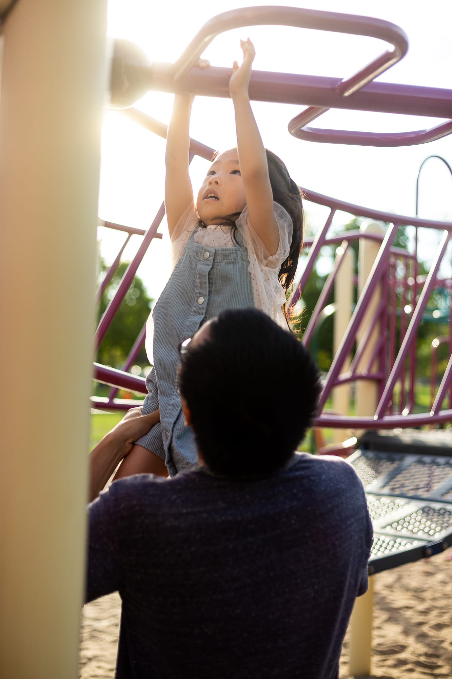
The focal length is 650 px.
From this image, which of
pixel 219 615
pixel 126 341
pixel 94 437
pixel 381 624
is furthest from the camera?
pixel 126 341

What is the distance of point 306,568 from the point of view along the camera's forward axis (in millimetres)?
761

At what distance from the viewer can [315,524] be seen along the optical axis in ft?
2.51

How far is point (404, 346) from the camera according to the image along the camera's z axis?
2.54m

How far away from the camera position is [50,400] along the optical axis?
1.73ft

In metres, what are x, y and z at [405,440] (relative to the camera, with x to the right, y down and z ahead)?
(0.75, 0.42, 2.75)

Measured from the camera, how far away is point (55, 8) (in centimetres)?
53

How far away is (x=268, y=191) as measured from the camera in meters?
1.20

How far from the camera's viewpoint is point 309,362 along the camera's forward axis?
761 mm

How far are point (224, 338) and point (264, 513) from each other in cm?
20

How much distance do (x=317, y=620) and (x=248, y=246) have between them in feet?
2.31

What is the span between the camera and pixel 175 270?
1304 mm

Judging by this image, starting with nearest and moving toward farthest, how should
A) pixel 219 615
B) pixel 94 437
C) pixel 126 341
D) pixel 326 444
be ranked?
1. pixel 219 615
2. pixel 326 444
3. pixel 94 437
4. pixel 126 341

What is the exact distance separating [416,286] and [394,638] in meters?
2.10

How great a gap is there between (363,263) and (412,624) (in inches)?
84.5

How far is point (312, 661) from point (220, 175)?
2.92 ft

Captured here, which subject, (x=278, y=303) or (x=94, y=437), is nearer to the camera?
(x=278, y=303)

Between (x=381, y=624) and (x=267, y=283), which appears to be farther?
(x=381, y=624)

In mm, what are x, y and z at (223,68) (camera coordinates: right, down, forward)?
(-4, -395, 952)

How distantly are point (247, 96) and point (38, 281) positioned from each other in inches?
22.1

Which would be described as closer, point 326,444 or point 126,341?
point 326,444

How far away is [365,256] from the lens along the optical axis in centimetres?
390

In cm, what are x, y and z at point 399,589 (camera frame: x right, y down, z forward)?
(80, 115, 300)
